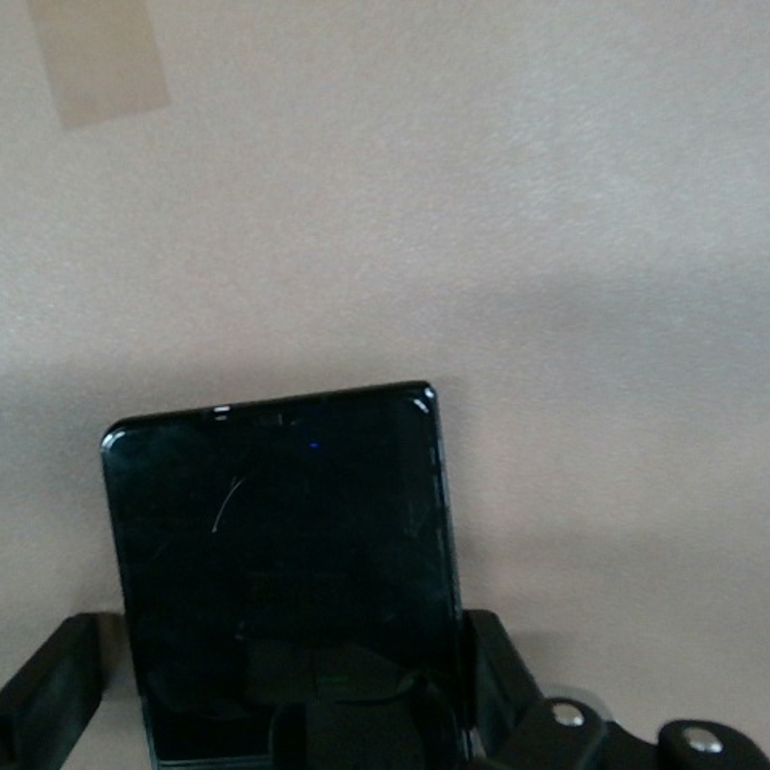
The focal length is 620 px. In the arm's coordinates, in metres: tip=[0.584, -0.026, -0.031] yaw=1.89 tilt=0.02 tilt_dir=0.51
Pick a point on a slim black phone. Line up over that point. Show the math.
Slim black phone: pixel (284, 563)
Going straight down, the gripper lands at: (285, 627)
Offset right in the picture ≈ 0.002 m
Offset up in the picture ≈ 0.030 m
Picture right, in the arm's axes = (cos(yaw), sin(yaw)) = (cos(1.89), sin(1.89)) = (-0.314, 0.949)
Picture up, in the arm's axes = (-sin(yaw), cos(yaw)) = (-0.949, -0.314)
Move = offset right * picture right + offset up * picture up = 0.002 * (-0.314, 0.949) + 0.030 * (-0.949, -0.314) = (-0.029, -0.008) m
Target = tip + move = (0.584, -0.026) + (-0.029, -0.008) = (0.555, -0.034) m
Length of the move = sqrt((-0.029)^2 + (-0.008)^2) = 0.030 m
Lined up to begin with (within 0.02 m)? 0.030 >= 0.02, so no
